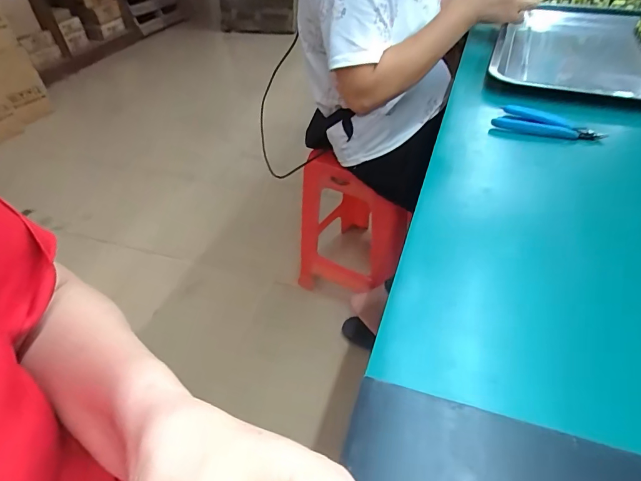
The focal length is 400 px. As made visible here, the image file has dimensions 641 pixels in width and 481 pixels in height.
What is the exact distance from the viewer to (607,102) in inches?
19.22

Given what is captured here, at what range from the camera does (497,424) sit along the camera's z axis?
22.9 cm

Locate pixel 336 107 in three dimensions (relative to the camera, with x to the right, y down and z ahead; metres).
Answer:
(0.035, -0.288, 0.866)

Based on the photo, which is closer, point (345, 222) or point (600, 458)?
point (600, 458)

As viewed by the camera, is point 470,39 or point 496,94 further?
point 470,39

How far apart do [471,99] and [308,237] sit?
72.2 centimetres

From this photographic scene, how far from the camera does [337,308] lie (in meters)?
1.216

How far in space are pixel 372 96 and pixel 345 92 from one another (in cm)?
5.2

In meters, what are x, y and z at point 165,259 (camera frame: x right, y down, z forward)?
(-0.572, 0.070, 1.473)

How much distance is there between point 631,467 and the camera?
208mm

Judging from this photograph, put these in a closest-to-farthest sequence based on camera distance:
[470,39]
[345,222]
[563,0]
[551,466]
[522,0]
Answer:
1. [551,466]
2. [522,0]
3. [470,39]
4. [563,0]
5. [345,222]

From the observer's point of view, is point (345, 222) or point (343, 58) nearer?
point (343, 58)

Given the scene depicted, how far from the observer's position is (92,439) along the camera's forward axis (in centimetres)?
20.3

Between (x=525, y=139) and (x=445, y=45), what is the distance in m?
0.310

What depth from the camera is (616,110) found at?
1.585 feet

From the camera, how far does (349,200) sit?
1.407 m

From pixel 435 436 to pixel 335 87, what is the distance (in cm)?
72.0

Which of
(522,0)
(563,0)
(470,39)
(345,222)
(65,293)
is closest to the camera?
(65,293)

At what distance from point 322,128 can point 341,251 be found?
0.745 meters

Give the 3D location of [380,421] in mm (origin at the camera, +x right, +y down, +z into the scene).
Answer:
(36, 108, 238)

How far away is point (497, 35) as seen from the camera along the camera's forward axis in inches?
27.77

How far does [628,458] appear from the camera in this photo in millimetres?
211

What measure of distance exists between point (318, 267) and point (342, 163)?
0.390 m
